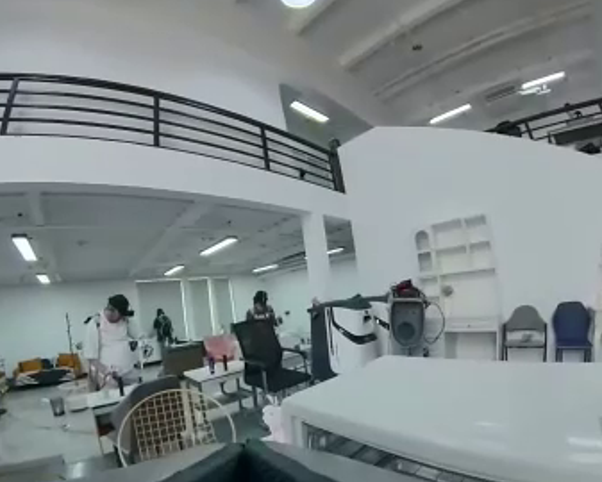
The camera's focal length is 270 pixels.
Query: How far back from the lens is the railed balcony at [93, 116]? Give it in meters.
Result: Estimated at 2.230 m.
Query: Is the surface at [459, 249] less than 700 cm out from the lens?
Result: Yep.
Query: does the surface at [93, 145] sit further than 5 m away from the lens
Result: Nope.
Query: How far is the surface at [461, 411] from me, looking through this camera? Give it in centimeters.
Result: Close to 21.4 cm.
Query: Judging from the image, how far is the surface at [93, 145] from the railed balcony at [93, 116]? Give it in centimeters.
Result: approx 48.9 cm
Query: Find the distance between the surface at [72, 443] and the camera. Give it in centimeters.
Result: About 177.2 cm from the camera.
